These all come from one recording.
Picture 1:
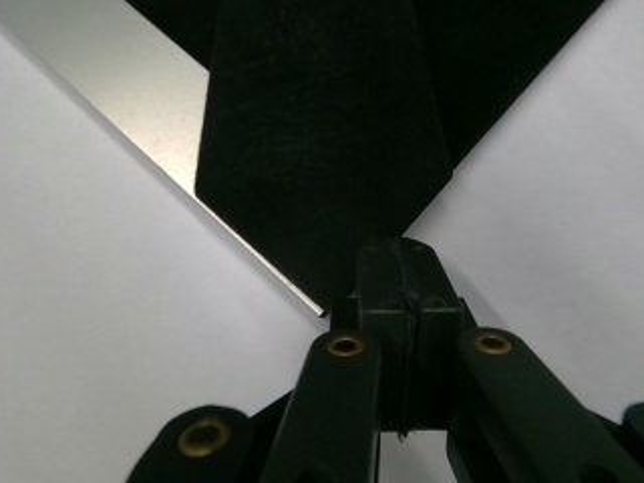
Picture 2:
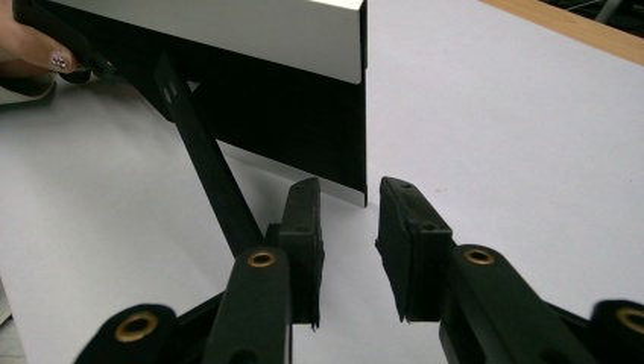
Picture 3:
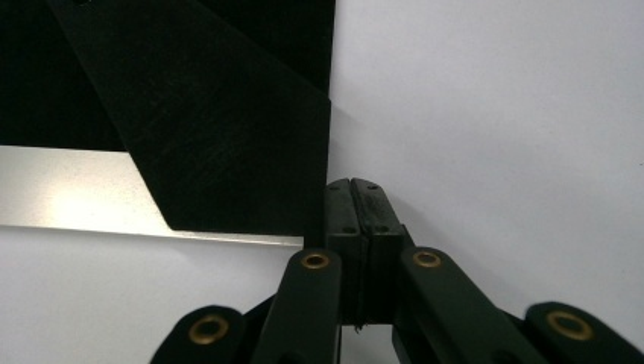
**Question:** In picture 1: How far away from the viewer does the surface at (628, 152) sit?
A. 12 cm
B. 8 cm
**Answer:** A

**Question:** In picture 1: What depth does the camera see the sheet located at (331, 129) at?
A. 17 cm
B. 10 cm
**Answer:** B

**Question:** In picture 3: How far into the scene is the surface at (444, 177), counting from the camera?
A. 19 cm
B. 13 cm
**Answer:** B

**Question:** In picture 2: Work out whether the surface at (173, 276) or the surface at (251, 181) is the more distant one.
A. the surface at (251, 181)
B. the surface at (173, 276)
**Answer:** A

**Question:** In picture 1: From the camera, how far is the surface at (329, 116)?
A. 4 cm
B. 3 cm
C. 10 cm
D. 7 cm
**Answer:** C

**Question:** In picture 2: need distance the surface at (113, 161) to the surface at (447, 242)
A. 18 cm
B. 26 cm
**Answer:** B

